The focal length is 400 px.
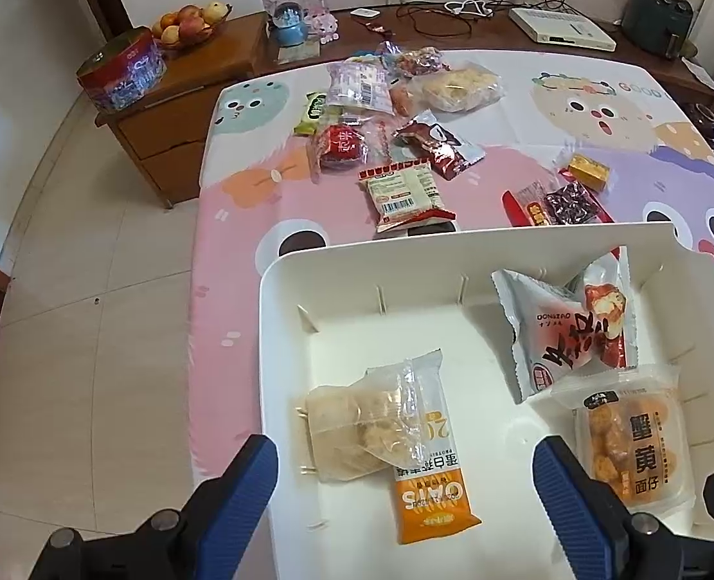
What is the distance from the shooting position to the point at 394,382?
21.7 centimetres

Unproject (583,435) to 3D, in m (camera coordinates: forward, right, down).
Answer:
(0.215, 0.148, 0.093)

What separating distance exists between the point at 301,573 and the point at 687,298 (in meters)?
0.333

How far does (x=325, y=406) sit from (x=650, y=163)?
43.6 centimetres

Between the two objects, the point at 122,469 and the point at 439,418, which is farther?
the point at 122,469

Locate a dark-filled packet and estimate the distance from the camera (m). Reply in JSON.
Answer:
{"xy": [564, 204], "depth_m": 0.309}

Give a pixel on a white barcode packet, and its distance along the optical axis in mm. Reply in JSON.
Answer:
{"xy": [409, 198], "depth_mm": 326}

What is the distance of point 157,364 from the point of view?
102.9 cm

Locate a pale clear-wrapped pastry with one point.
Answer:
[351,423]

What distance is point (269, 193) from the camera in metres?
0.374

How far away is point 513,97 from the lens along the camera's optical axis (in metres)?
0.411

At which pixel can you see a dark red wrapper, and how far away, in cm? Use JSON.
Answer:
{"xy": [436, 146], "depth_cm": 35.8}

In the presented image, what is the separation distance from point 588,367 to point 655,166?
297mm

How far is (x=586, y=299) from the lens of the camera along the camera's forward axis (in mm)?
225

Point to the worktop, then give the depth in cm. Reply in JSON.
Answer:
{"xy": [249, 204], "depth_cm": 37.2}

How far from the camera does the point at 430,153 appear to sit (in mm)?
359

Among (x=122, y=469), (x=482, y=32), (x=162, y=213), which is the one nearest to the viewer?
(x=122, y=469)

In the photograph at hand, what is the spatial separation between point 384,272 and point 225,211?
20.1cm

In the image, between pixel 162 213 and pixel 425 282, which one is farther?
pixel 162 213

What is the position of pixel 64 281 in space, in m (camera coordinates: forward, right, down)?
(1.251, -1.160, -0.075)

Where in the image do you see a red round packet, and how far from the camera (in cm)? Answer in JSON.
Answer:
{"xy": [339, 144], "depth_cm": 35.6}

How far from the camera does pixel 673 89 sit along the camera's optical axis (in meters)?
0.980

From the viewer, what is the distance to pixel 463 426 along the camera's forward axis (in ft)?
0.830
